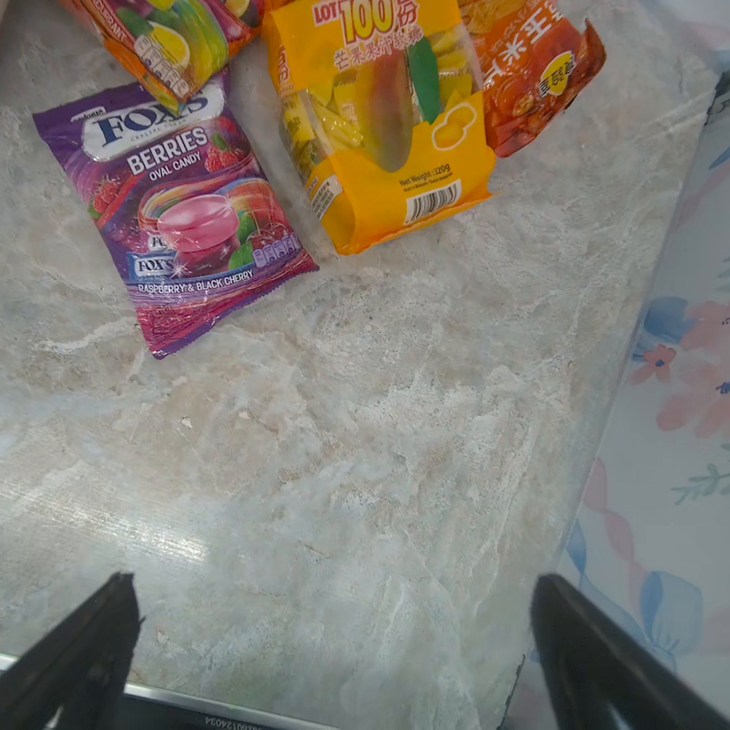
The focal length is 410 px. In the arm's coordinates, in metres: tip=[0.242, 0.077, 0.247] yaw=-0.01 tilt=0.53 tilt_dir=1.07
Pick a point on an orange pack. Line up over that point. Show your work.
Orange pack: at (158, 56)
Spot straight below the gripper: (245, 433)
Error right in the picture ≈ -0.059 m
Error up in the picture ≈ 0.241 m
Picture right, in the arm's axes = (cos(yaw), sin(yaw)) = (cos(-0.01), sin(-0.01)) = (1.000, -0.010)
Picture up, in the arm's axes = (-sin(yaw), cos(yaw)) = (0.010, 1.000)
Move = error right × picture right + error up × picture up = -0.059 × (1.000, -0.010) + 0.241 × (0.010, 1.000) = (-0.057, 0.242) m
New position = tip + move = (0.242, 0.077) + (-0.057, 0.242) = (0.185, 0.319) m
Distance to move = √((-0.057)² + 0.242²) = 0.249 m
Lined up before moving (within 0.02 m)? 0.249 ≥ 0.02, so no
